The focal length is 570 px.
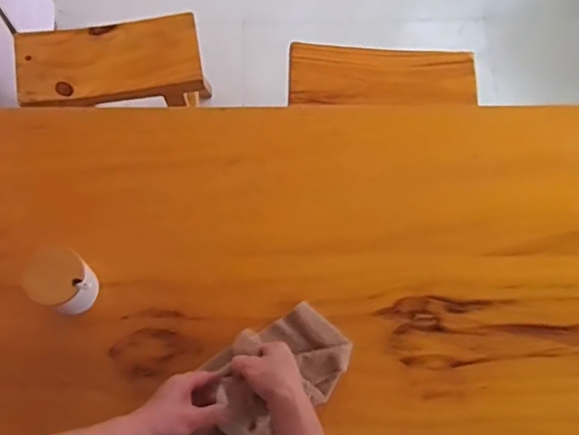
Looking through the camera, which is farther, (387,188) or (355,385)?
(387,188)

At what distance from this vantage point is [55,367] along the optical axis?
0.786 meters

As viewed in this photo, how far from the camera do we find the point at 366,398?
0.786 metres

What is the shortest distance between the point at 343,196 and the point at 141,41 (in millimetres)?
752

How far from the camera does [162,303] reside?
80.9 cm

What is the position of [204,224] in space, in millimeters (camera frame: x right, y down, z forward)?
(-129, 14, 846)

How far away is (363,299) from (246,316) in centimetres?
17.2

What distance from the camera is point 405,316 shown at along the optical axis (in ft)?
2.677

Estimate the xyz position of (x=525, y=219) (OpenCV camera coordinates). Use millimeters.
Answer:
(359, 8, 886)

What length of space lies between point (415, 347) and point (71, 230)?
528 millimetres

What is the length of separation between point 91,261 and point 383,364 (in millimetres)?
446

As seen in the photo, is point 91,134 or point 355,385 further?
point 91,134

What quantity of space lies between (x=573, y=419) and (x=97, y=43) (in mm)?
1231

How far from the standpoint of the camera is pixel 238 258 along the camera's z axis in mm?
832

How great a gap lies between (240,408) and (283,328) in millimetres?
155

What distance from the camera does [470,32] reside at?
1.941m

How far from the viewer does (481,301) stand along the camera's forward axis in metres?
0.836

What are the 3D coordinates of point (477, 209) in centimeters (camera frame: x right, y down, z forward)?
(28.4, -0.8, 88.1)

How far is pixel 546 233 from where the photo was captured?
88.2 cm

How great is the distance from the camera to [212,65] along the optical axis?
1858 mm
